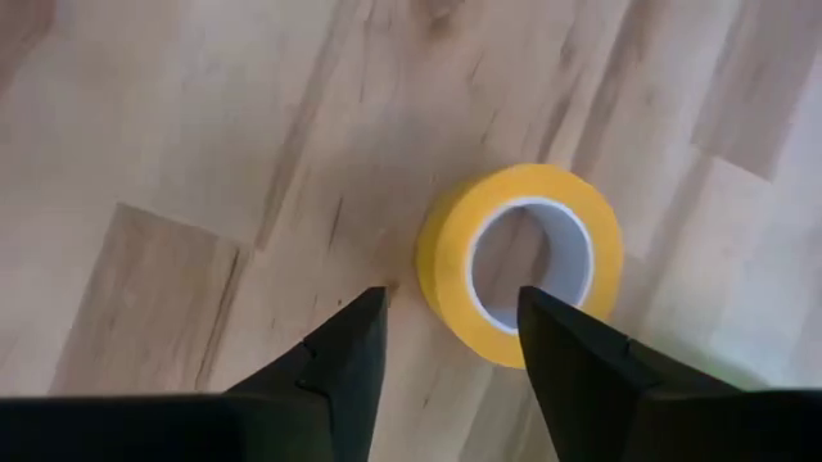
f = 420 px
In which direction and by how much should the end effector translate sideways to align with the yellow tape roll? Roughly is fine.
Right: 23 mm
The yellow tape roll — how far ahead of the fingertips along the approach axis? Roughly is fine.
Approximately 24 mm
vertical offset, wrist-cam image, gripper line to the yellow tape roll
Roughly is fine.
Up: 25 mm
